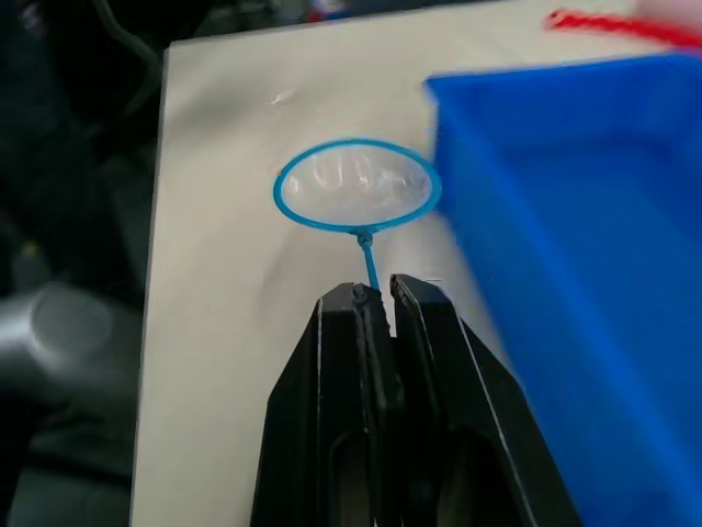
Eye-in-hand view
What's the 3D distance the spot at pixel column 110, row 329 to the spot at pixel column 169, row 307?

I'd say 18.4 cm.

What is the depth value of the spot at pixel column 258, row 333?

About 25.8 cm.

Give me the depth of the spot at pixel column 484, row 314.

Looks like 24.7 cm.

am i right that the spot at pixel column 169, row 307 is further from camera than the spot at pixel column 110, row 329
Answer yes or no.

No

